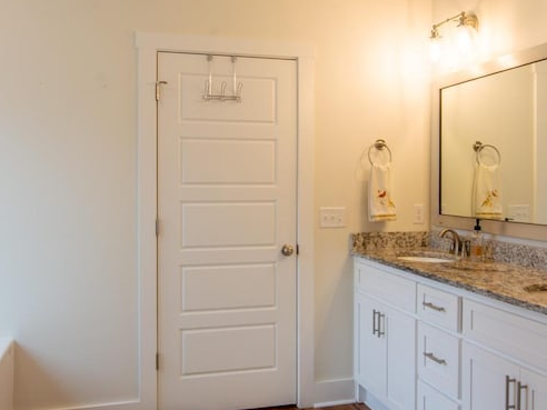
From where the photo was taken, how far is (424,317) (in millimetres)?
2301

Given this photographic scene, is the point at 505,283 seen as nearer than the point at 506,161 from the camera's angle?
Yes

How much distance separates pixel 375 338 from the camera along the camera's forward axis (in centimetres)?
272

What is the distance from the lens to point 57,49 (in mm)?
2385

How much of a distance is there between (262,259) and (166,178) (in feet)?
2.48

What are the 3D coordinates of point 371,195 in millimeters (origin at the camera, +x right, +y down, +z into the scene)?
(605, -64, 2878)

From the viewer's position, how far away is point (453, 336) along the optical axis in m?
2.11

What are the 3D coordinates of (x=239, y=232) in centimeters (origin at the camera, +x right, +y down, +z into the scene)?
(-20, 16, 273)

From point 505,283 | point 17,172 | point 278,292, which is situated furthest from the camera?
point 278,292

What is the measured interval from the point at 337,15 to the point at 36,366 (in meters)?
2.69

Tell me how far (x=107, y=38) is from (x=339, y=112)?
144cm

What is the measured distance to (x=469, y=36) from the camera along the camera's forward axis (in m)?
2.68

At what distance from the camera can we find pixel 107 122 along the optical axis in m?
2.48

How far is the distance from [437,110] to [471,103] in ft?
0.94

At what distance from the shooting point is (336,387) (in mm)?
2926

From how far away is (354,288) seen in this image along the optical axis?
2950 mm

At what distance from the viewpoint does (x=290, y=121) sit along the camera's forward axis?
279 cm

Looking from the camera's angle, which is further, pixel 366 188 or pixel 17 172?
pixel 366 188

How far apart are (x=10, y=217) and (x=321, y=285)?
1832 millimetres

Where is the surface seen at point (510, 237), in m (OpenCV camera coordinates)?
(1.23, 0.17, 2.48)

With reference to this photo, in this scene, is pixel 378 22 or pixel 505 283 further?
pixel 378 22

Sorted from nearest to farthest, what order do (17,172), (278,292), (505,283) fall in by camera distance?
(505,283), (17,172), (278,292)

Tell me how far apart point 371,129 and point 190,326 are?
5.41ft
